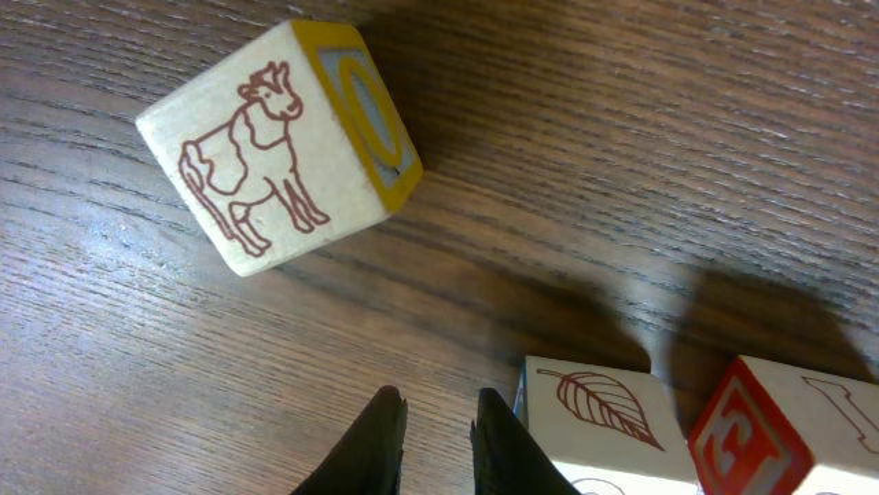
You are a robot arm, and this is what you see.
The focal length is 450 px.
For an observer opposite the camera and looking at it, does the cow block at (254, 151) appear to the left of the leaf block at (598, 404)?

no

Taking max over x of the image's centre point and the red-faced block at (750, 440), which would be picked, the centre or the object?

the object

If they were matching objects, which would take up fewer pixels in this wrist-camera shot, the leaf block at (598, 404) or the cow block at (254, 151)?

the leaf block

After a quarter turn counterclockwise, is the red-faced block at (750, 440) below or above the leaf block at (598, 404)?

above

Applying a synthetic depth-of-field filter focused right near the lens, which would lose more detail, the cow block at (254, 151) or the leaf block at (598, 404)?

the leaf block

